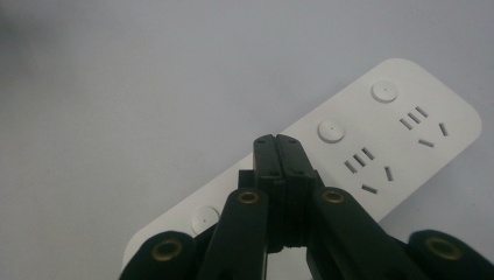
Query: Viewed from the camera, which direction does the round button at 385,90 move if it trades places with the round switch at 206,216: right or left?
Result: left
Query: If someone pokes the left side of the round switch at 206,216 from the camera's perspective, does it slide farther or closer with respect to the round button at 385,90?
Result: closer
